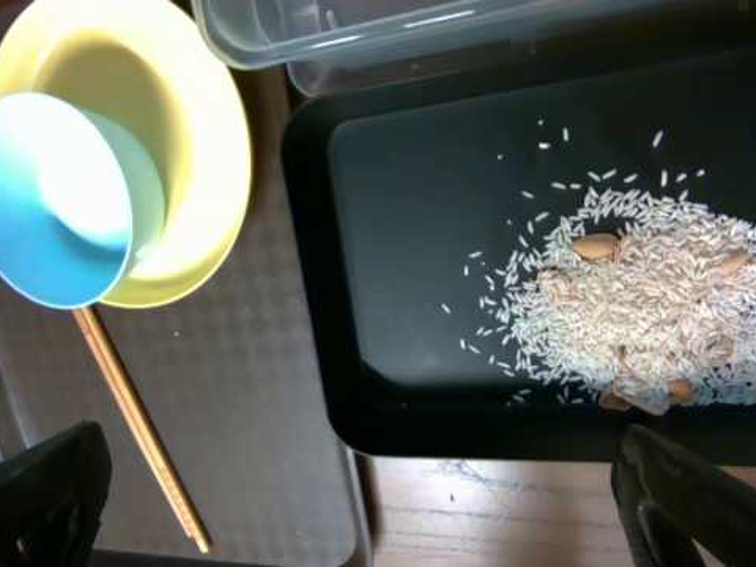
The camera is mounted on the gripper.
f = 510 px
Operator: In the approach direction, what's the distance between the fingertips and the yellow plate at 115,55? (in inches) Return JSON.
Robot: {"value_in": 9.9}
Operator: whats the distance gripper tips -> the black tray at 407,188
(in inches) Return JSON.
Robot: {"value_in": 7.8}
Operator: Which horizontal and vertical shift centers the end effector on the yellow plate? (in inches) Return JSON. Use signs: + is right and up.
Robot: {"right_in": -5.6, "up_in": 2.7}
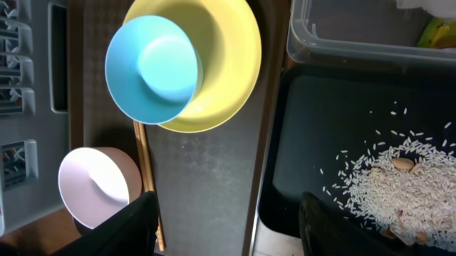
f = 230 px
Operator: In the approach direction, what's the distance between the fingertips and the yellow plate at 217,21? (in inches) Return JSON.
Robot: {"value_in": 9.0}
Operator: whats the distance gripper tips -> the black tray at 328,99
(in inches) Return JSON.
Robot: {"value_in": 8.3}
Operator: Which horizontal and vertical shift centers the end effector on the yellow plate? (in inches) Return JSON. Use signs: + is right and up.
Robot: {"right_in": -0.4, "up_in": 2.8}
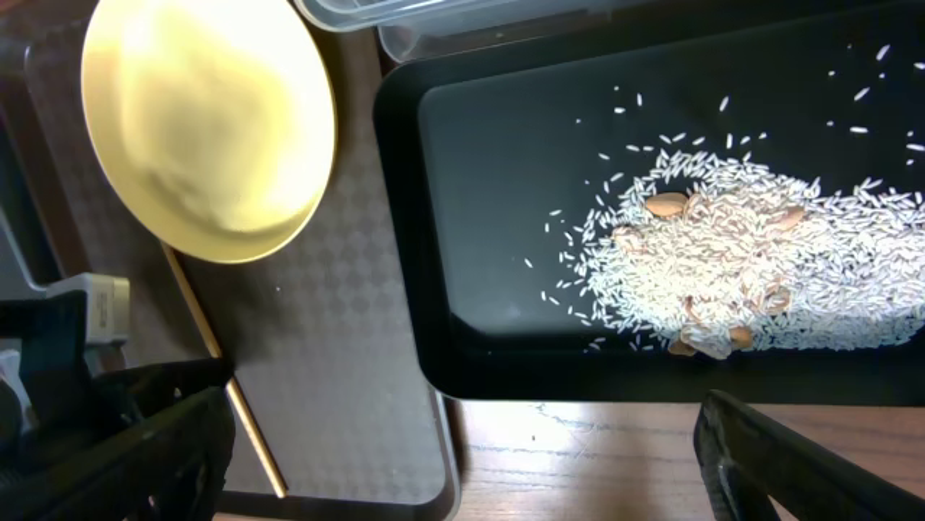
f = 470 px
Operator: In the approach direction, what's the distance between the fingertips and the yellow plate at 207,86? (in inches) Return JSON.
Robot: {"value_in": 9.7}
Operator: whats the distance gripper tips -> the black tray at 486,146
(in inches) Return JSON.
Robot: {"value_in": 7.8}
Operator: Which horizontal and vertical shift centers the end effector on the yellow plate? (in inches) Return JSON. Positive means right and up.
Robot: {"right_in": -6.4, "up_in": 1.9}
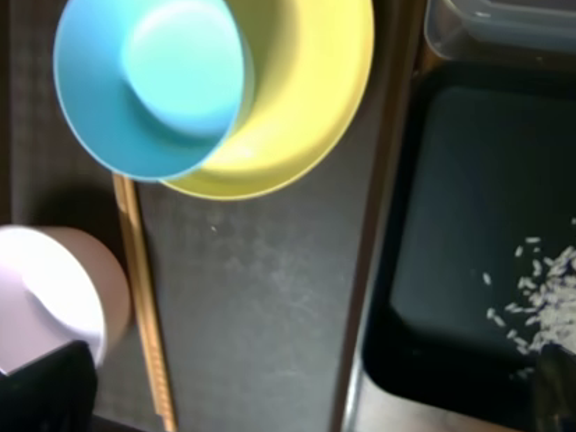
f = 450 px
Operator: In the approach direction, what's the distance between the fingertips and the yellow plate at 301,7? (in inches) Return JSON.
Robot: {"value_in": 8.6}
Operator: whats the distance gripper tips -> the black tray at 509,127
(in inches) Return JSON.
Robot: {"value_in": 8.3}
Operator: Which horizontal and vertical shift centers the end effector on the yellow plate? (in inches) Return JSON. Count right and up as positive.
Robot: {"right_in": -0.2, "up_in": 2.9}
